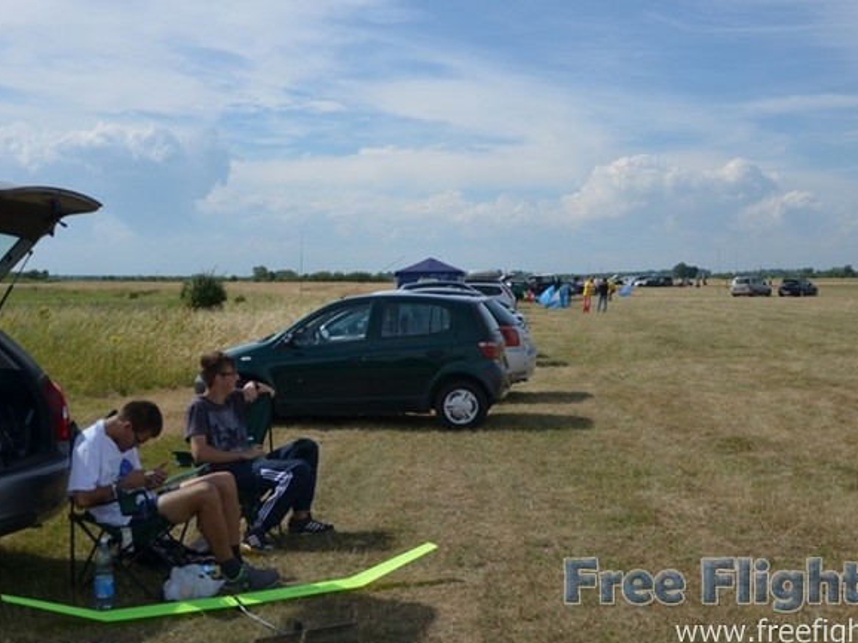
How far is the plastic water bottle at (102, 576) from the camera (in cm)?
620.7
